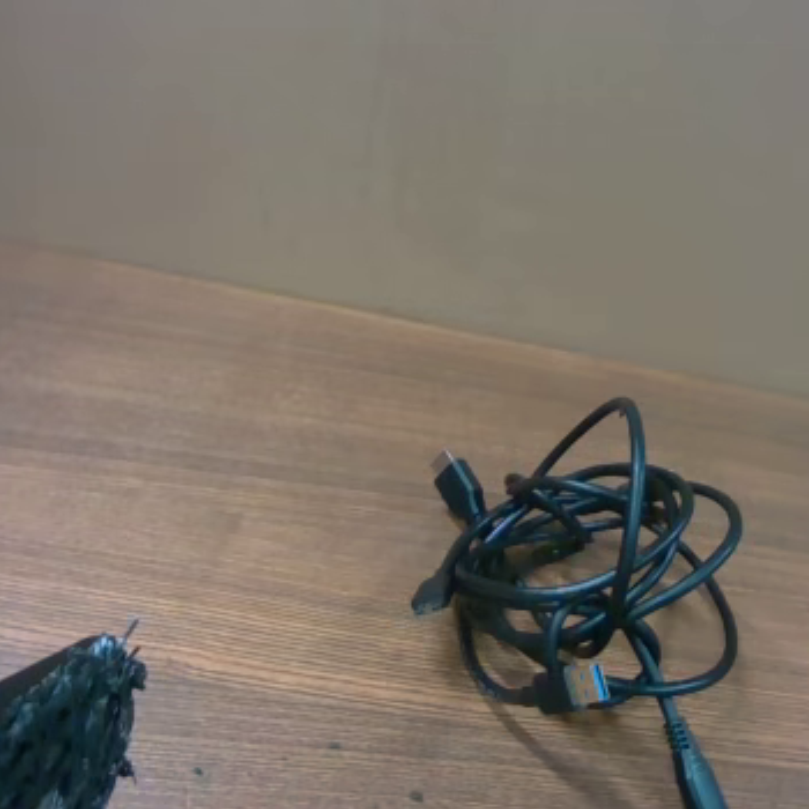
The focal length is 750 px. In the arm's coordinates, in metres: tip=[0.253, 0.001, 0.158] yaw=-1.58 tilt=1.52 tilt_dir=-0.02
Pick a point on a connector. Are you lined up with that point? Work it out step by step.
Connector: pixel (458, 484)
Spot straight below the gripper: below the picture
Error right in the picture ≈ 0.010 m
Error up in the picture ≈ 0.261 m
Picture right, in the arm's axes = (cos(yaw), sin(yaw)) = (cos(-1.58), sin(-1.58)) = (-0.009, -1.000)
Picture up, in the arm's axes = (-sin(yaw), cos(yaw)) = (1.000, -0.009)
Move = error right × picture right + error up × picture up = 0.010 × (-0.009, -1.000) + 0.261 × (1.000, -0.009) = (0.261, -0.012) m
Goal = tip + move = (0.253, 0.001) + (0.261, -0.012) = (0.514, -0.011) m
Length of the move = √(0.261² + (-0.012)²) = 0.261 m
Lined up (within 0.02 m)? 0.261 ≥ 0.02, so no
